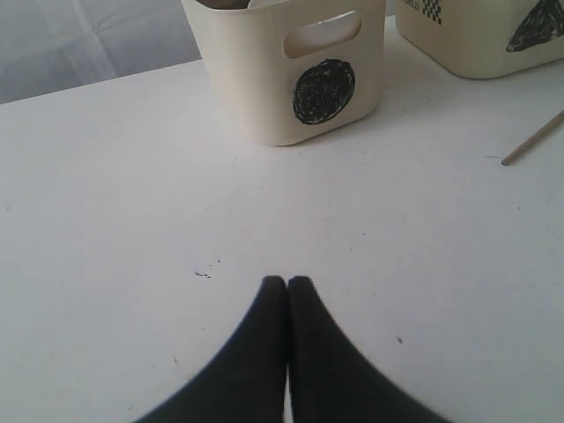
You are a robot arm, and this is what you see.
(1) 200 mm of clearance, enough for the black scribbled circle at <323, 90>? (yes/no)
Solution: yes
